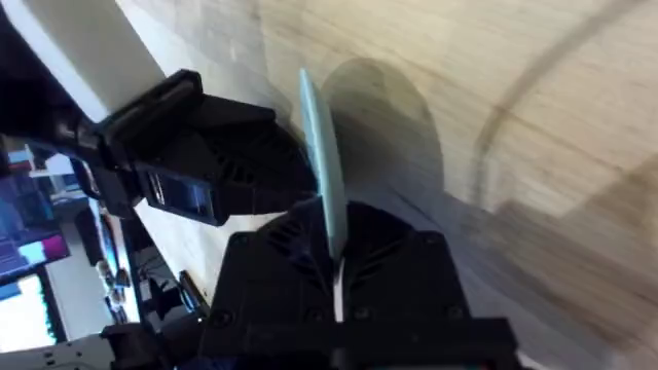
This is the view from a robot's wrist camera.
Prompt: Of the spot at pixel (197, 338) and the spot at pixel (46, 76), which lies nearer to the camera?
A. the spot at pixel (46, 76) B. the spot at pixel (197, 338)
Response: A.

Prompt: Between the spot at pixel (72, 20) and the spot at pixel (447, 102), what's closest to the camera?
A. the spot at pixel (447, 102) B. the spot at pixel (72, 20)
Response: A.

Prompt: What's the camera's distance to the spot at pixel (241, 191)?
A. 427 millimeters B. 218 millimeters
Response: B.

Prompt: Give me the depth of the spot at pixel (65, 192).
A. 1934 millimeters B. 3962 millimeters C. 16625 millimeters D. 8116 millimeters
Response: A.

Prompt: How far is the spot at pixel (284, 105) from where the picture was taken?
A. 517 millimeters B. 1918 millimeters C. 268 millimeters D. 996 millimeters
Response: C.

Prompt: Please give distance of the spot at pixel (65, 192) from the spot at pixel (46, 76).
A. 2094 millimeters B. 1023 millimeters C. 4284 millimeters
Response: A.

